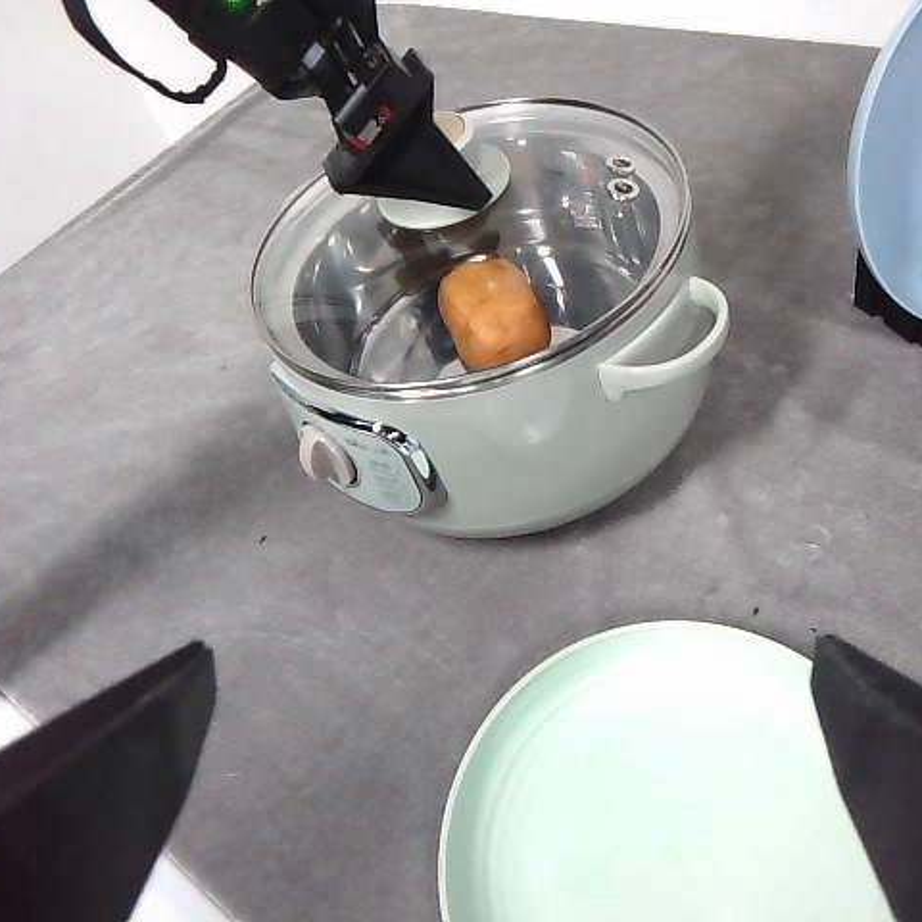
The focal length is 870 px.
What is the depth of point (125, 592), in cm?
54.1
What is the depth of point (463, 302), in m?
0.494
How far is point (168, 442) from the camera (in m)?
0.620
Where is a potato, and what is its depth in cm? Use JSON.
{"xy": [494, 317], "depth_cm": 47.9}
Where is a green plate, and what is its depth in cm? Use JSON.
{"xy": [644, 782], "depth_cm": 38.9}
